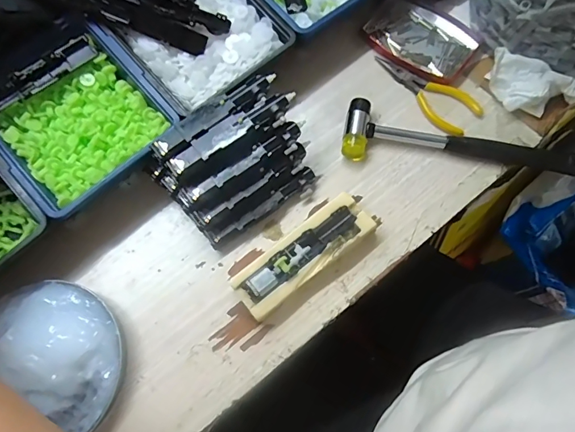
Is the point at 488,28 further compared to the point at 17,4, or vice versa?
the point at 488,28

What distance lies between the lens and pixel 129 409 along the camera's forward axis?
36.5cm

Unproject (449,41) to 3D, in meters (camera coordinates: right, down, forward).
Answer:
(0.188, -0.202, 0.489)

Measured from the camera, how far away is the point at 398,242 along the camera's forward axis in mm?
408

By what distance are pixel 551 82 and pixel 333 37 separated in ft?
0.77

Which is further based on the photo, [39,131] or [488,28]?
[488,28]

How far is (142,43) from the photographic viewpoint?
426 mm

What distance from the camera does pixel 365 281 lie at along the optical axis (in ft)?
1.30

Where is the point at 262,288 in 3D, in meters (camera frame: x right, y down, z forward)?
(-0.022, 0.062, 0.369)

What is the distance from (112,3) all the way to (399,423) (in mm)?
487

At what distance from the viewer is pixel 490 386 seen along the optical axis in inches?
12.31

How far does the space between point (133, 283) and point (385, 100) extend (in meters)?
0.32

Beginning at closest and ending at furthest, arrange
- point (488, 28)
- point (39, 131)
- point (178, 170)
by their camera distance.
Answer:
1. point (178, 170)
2. point (39, 131)
3. point (488, 28)

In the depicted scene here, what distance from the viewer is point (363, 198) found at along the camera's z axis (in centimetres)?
42.4

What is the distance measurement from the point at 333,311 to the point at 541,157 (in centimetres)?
25.9

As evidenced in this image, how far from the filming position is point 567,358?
0.890ft

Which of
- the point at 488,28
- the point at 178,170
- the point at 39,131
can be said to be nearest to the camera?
the point at 178,170

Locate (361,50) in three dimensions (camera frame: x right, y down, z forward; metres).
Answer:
(0.085, -0.190, 0.487)

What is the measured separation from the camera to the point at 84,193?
0.38 metres

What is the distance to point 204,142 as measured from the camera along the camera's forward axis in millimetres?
367

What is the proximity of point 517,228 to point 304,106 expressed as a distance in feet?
1.90

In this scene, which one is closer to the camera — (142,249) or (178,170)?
(178,170)

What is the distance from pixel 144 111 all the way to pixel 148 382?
0.819ft
